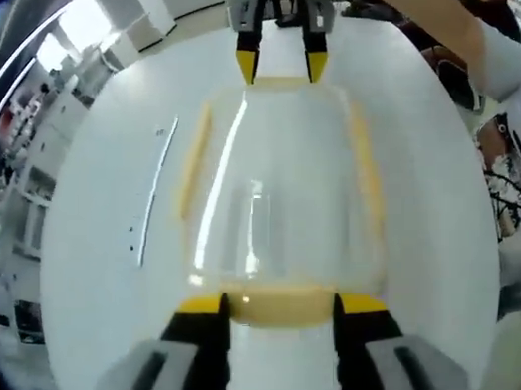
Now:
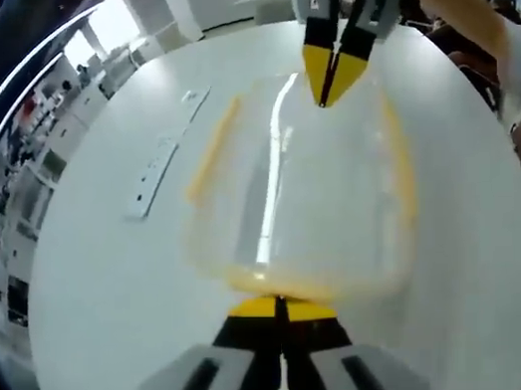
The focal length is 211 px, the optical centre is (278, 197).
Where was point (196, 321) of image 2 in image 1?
hidden
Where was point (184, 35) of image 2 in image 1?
[156, 27]
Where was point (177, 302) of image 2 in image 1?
hidden
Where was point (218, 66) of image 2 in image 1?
[183, 88]
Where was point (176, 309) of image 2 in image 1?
hidden
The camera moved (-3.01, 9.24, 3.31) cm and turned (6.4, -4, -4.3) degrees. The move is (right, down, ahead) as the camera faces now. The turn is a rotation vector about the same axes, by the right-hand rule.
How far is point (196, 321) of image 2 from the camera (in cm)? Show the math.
Match in image 1: hidden, so can't triangulate
Depth ~ 16.6 cm
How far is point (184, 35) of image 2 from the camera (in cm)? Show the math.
Match in image 1: (156, 27)
Lens distortion: too large to triangulate
Depth ~ 286.7 cm
